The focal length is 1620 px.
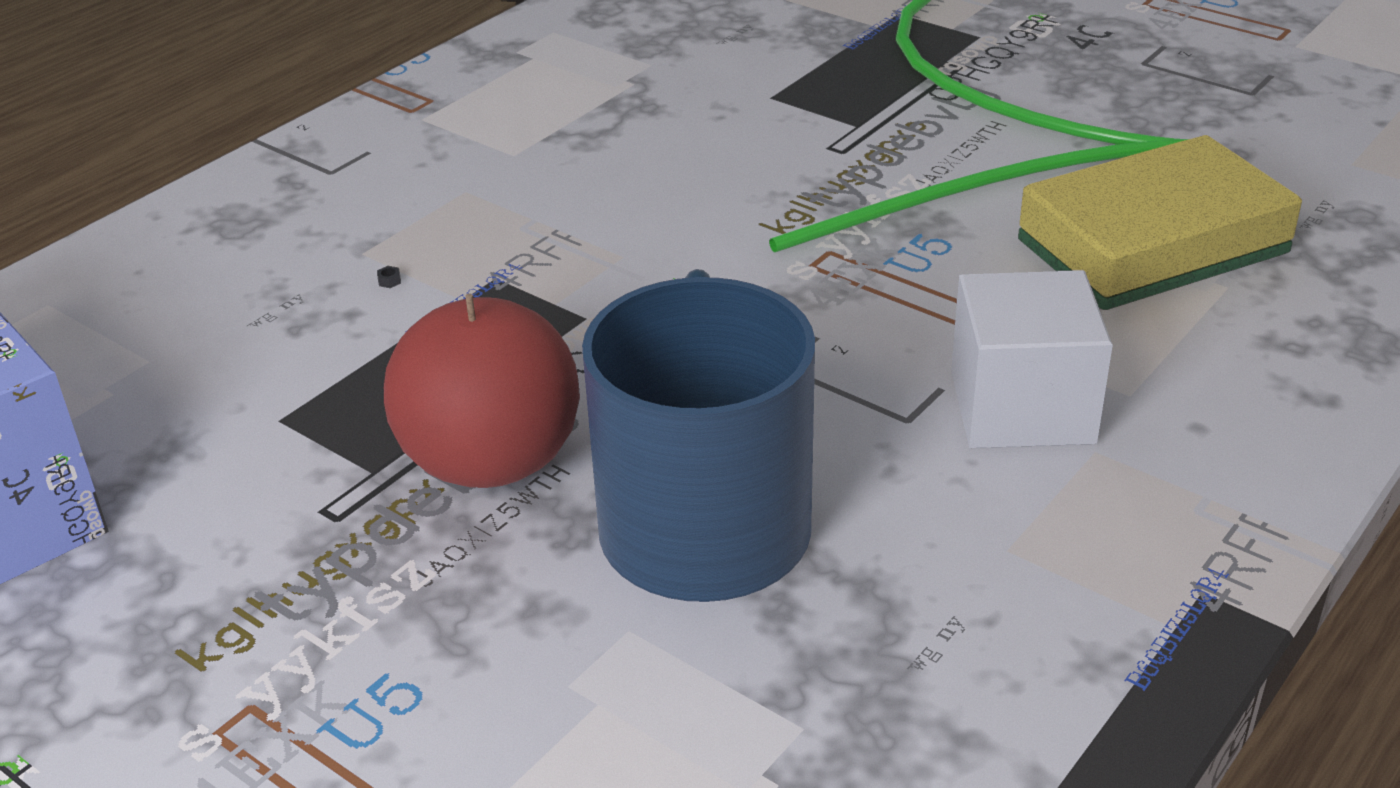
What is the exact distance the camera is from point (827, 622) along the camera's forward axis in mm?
542

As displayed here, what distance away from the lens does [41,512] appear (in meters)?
0.564

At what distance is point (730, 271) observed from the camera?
0.711 m

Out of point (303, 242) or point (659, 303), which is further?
point (303, 242)

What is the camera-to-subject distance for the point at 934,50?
2.874 feet

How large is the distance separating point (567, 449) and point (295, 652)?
13.2 cm

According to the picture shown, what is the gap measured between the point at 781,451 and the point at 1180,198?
0.881ft

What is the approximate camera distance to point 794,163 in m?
0.784

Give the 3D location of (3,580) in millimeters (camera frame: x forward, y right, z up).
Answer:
(566, -243, -65)

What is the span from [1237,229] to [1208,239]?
15 millimetres

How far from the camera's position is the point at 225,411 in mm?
642

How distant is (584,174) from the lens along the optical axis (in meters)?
0.781

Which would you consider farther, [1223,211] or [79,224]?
[79,224]

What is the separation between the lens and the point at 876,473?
601 mm

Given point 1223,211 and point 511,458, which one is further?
point 1223,211

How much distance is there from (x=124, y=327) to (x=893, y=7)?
46.4cm

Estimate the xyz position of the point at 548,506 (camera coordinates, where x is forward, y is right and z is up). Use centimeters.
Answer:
(59.2, -5.5, -4.1)
